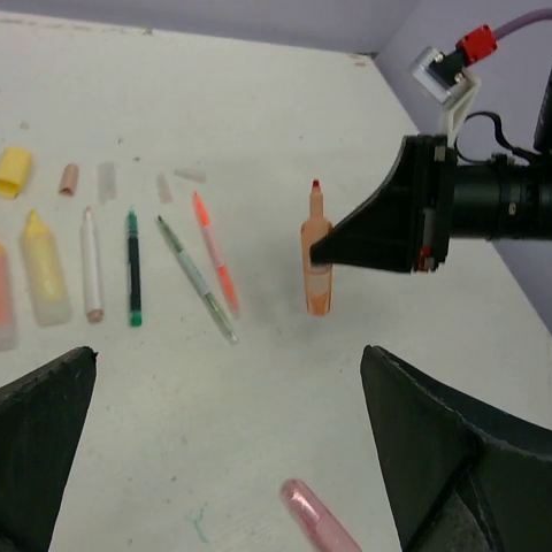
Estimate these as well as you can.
If the arm swaps the places of the pink highlighter at <299, 500> and the pen at <168, 235>, which way does the pen at <168, 235> travel in the image, left or right?
right
If you listed the objects in the order a Hebrew reader scans a line, which comes first, the pen at <168, 235> or the pink highlighter at <299, 500>?
the pink highlighter
If the photo is rotated 90 degrees clockwise, which ends up farther right: the pink highlighter at <299, 500> or the stubby yellow cap at <10, 175>?
the stubby yellow cap
